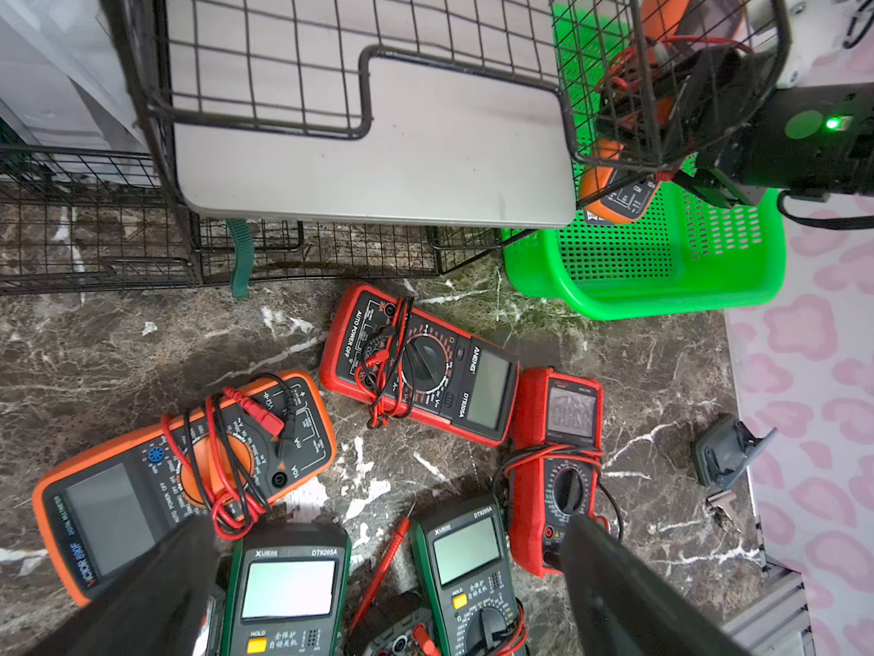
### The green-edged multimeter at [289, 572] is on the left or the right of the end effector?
Left for the green-edged multimeter at [289, 572].

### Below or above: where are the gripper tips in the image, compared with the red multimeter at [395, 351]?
The gripper tips appear below the red multimeter at [395, 351] in the image.

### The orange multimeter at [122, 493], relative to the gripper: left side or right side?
Left, as far as I can tell.

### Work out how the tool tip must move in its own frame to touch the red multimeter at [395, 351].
Measured from the fingertips in the gripper's frame, the red multimeter at [395, 351] lies 6 mm right, 66 mm down and 200 mm forward.

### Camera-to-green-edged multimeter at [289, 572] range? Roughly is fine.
Close to 267 mm.

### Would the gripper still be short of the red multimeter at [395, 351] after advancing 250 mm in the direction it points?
No

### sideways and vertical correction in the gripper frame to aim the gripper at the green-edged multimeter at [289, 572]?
Move the gripper 72 mm left and 182 mm down.

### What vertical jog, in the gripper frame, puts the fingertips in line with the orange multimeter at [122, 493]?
For the arm to point straight at the orange multimeter at [122, 493], its up/down shift in the gripper's frame is 96 mm down.

